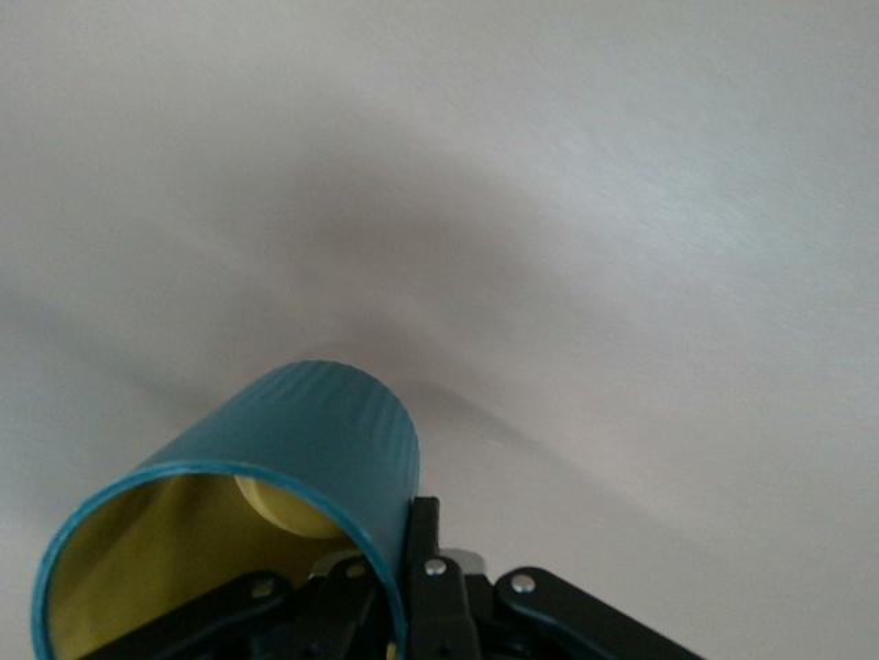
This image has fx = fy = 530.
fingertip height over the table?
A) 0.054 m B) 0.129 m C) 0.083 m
C)
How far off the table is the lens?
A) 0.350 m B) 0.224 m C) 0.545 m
B)
